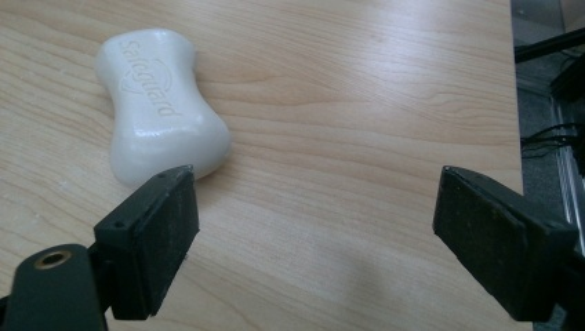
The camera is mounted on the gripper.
**Judging from the image, how far is the surface at [493, 86] from the soap at [159, 104]?**
20 cm

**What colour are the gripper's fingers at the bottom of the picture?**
The gripper's fingers are black.

**distance camera the surface at [83, 112]**
16 cm

**From the camera, how far is the soap at [159, 104]?**
13 cm

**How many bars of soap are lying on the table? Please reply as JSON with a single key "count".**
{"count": 1}

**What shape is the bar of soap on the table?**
An hourglass, narrow in the middle with rounded ends

**I want the one farther from the camera, the surface at [493, 86] or the surface at [213, 171].**
The surface at [493, 86]

